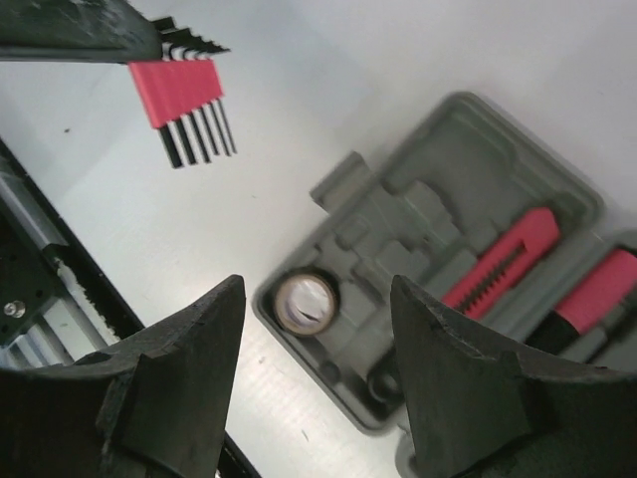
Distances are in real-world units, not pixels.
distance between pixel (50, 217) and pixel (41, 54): 0.23 meters
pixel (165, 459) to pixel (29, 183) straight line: 0.36 meters
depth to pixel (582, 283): 0.22 meters
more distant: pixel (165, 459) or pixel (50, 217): pixel (50, 217)
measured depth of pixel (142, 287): 0.30 meters
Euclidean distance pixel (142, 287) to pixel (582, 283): 0.30 meters
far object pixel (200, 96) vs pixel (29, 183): pixel (29, 183)
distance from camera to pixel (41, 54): 0.14 meters
